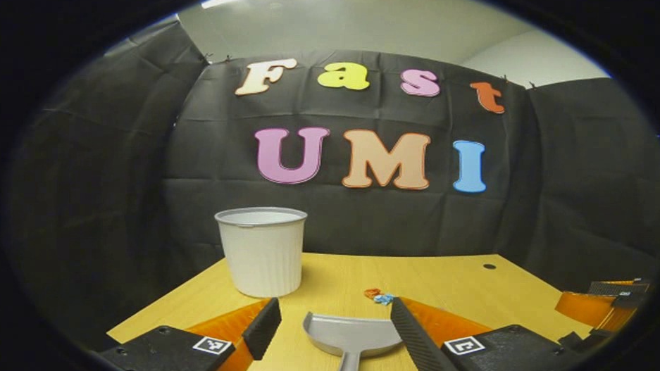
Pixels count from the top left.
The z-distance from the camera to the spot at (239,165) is 28 inches.
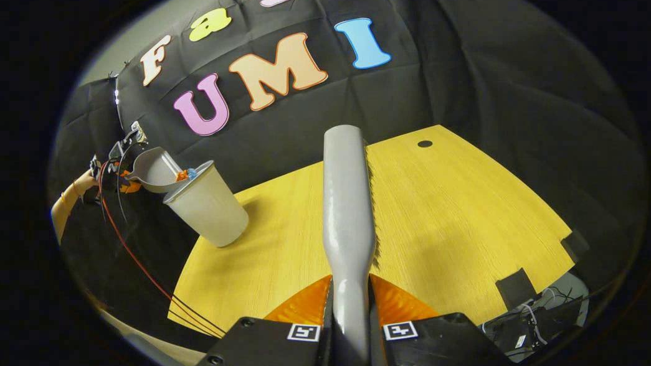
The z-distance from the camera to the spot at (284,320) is 3 inches.
